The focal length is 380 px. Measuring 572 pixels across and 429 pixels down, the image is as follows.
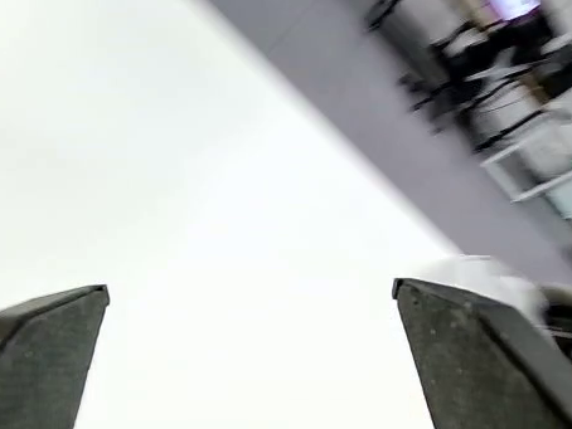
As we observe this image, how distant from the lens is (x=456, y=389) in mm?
72

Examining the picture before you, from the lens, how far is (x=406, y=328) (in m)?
0.10

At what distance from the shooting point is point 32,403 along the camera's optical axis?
63mm

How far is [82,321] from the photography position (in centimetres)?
8.3

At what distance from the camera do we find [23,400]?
6.1cm

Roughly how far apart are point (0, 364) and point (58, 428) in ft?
0.09

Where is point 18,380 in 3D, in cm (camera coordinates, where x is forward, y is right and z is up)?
(5.9, -4.5, -2.8)

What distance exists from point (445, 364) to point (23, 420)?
0.08 m

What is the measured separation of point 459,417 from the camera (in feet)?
0.23

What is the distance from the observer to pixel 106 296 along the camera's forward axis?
3.78 inches

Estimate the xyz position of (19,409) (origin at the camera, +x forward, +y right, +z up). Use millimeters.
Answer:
(59, -45, -33)

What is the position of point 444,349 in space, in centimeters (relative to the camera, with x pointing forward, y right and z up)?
(7.7, 3.2, -2.7)

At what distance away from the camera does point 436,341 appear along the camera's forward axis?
0.08 meters

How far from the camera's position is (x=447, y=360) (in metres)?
0.07
